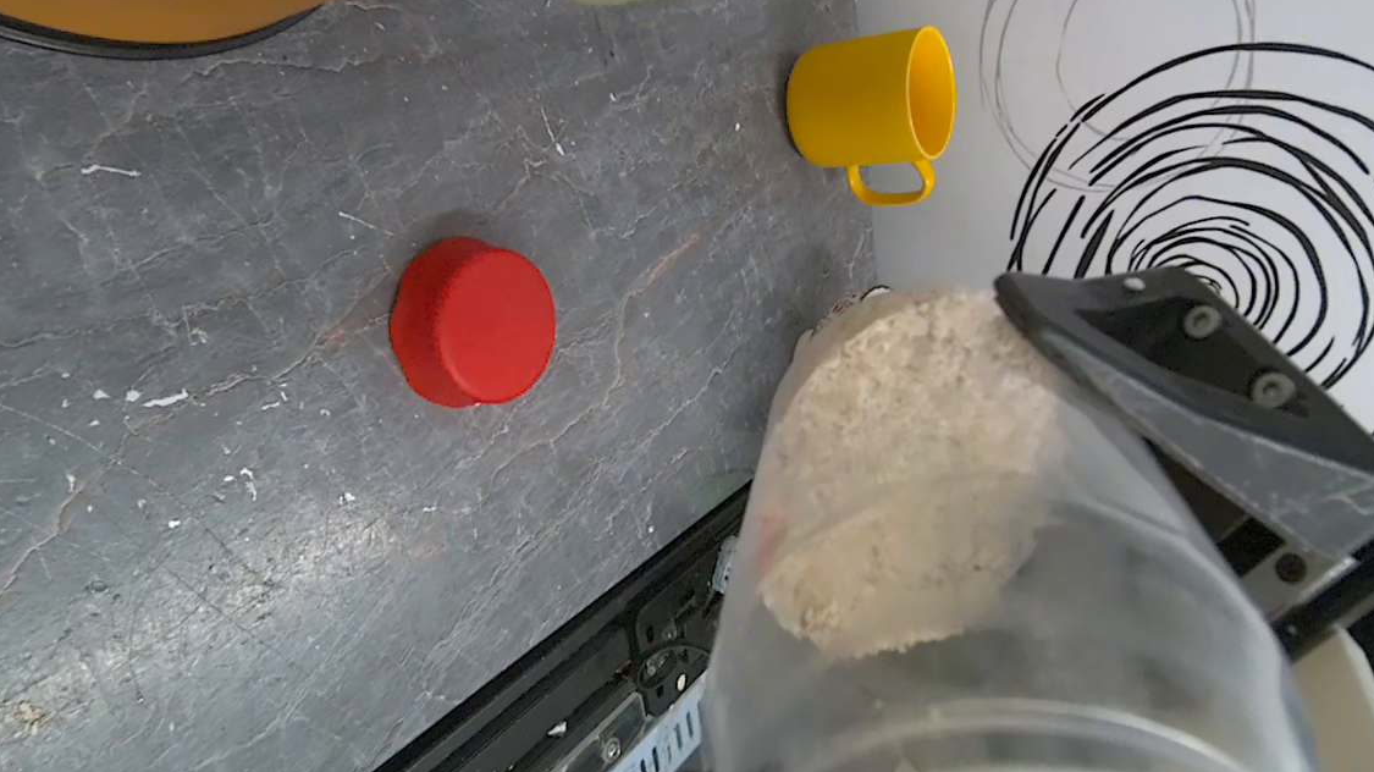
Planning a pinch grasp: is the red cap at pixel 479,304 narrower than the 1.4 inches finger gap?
No.
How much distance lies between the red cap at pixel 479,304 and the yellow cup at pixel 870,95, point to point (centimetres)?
~30.1 centimetres.
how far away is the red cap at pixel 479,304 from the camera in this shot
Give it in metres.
~0.352 metres.
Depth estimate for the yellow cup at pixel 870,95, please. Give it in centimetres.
~53.5 centimetres.
